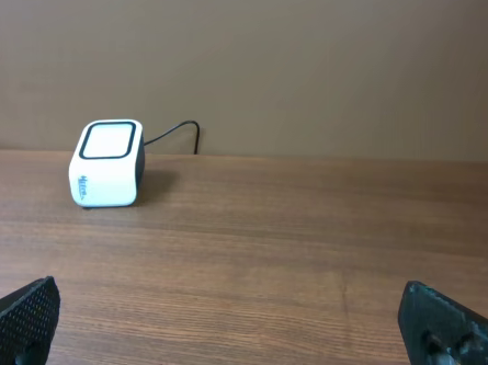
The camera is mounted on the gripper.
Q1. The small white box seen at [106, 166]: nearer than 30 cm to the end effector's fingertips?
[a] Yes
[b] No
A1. b

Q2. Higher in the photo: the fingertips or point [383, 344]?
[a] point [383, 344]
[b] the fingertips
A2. b

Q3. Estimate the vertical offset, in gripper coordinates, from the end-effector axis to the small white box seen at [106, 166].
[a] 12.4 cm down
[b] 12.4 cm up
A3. a

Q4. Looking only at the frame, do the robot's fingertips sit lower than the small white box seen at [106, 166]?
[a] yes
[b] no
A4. a

